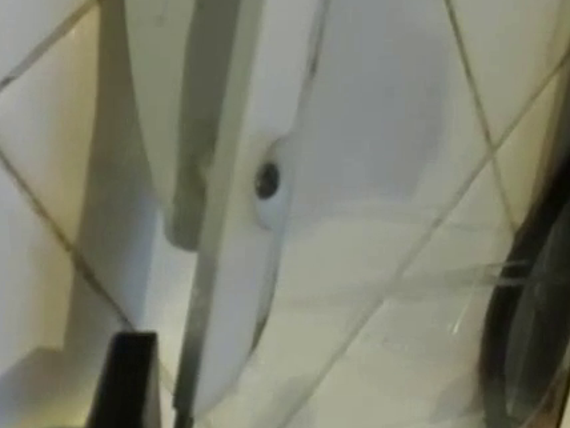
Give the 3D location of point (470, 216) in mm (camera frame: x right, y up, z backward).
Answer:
(49, -1, -264)

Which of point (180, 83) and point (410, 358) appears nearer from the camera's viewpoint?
point (180, 83)

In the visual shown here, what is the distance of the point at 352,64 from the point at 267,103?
0.234ft

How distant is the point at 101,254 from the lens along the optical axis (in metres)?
0.173

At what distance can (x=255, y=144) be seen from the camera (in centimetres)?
14.5

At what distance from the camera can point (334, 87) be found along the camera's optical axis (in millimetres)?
209

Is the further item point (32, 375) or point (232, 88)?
point (32, 375)

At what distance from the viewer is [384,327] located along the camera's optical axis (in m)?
0.246

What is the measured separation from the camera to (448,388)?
27.9cm

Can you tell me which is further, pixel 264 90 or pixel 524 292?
pixel 524 292

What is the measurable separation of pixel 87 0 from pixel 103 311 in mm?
55

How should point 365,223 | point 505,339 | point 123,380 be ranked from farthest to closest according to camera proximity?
1. point 505,339
2. point 365,223
3. point 123,380

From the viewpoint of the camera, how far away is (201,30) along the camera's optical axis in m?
0.150

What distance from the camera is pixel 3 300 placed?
0.526 feet

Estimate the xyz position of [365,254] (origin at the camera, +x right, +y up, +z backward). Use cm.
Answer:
(1.9, -1.0, -23.2)

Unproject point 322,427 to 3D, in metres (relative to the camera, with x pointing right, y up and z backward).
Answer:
(0.009, -0.052, -0.237)

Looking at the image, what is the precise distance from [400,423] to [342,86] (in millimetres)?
102

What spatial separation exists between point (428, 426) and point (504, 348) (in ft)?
0.110

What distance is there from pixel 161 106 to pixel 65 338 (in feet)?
0.152

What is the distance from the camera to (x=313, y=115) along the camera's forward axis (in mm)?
206

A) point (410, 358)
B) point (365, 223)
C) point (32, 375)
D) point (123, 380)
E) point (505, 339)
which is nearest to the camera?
point (123, 380)

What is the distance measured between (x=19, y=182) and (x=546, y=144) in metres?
0.174

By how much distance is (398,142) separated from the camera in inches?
9.10
